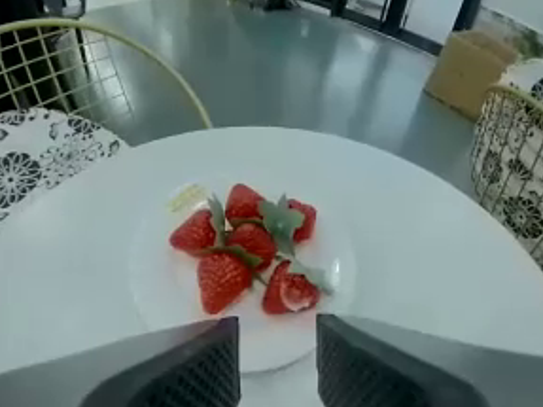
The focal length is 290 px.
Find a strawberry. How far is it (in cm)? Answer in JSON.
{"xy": [226, 277], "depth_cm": 15.6}
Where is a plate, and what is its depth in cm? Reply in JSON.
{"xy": [159, 271], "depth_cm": 17.5}
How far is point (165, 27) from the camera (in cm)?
265.9
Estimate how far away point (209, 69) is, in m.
2.045
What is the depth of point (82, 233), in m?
0.194
